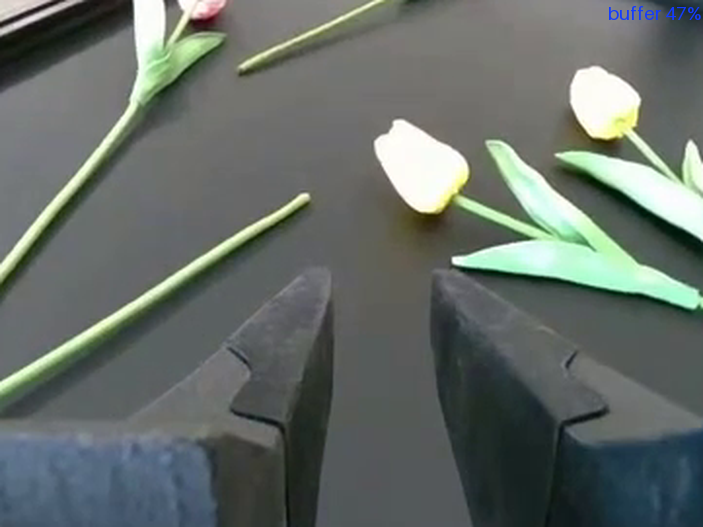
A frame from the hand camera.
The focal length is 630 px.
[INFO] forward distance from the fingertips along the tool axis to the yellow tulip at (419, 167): 17.3 centimetres
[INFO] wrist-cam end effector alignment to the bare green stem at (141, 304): 8.1 centimetres to the left / 6.3 centimetres down
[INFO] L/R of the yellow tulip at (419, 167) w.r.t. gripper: Right
